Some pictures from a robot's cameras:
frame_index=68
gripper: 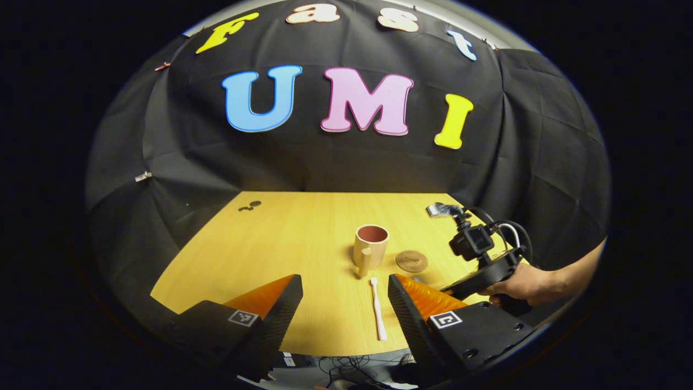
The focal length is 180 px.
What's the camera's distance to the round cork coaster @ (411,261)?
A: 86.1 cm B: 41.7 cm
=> B: 41.7 cm
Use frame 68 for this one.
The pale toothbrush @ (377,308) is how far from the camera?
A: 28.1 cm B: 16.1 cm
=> A: 28.1 cm
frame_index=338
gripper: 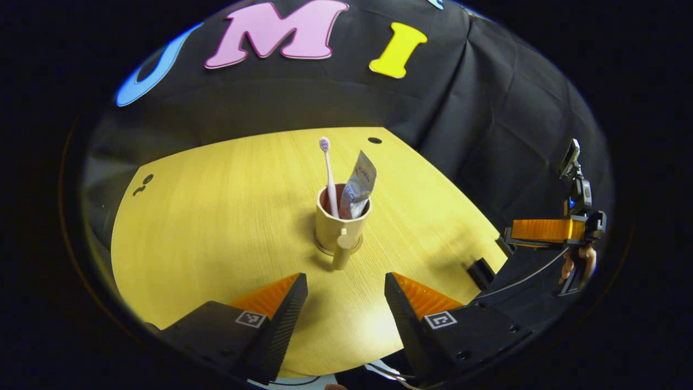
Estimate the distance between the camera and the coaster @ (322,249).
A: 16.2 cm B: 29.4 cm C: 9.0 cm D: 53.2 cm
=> B: 29.4 cm
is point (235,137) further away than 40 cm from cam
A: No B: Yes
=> B: Yes
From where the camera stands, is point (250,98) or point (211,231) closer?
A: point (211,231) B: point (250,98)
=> A: point (211,231)
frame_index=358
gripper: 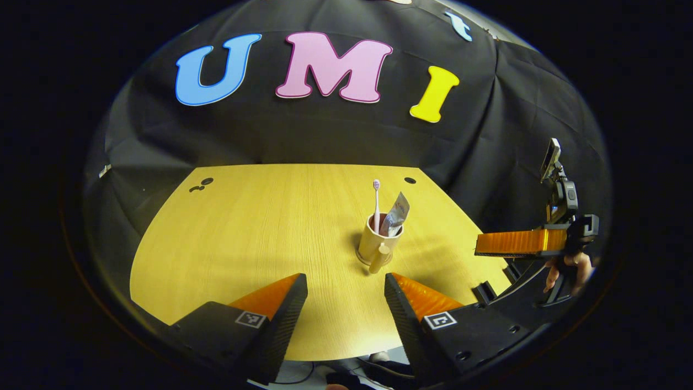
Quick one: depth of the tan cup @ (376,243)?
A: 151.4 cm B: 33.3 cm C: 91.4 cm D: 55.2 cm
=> B: 33.3 cm
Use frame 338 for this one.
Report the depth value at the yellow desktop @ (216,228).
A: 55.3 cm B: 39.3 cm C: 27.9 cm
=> C: 27.9 cm
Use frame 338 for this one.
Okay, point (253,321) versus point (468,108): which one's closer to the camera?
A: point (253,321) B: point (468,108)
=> A: point (253,321)
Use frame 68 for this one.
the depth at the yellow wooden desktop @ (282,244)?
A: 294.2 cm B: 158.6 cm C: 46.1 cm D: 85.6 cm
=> C: 46.1 cm
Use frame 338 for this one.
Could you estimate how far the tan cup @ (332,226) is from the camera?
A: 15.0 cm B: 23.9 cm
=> B: 23.9 cm
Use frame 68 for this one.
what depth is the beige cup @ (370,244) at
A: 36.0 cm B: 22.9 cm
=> A: 36.0 cm
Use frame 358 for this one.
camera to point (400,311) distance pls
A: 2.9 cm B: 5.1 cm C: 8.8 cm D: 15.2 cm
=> C: 8.8 cm
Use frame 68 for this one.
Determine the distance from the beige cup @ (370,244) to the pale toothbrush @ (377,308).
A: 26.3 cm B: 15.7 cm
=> B: 15.7 cm
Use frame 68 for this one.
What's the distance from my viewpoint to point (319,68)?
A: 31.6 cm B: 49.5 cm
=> B: 49.5 cm
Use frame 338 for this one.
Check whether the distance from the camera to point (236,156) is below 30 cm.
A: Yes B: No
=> B: No
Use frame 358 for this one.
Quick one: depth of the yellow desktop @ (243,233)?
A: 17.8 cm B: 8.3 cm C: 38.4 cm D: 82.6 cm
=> C: 38.4 cm
